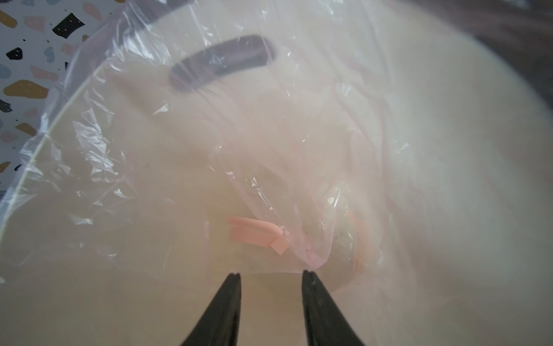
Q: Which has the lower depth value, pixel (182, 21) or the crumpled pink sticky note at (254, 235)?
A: It's pixel (182, 21).
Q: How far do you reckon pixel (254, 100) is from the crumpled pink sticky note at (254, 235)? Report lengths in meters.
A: It's about 0.166 m.
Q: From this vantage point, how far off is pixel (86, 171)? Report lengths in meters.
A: The depth is 0.135 m.
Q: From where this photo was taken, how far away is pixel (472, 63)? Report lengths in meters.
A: 0.070 m, roughly.
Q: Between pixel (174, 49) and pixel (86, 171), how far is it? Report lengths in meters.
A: The distance is about 0.100 m.
